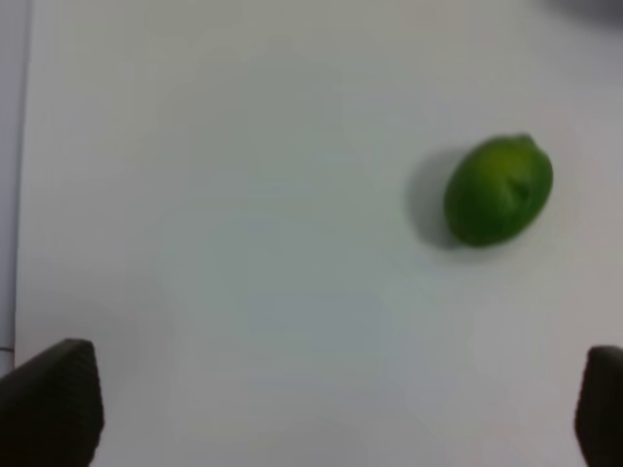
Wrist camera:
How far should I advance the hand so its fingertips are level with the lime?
265 millimeters
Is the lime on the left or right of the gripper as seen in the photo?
right
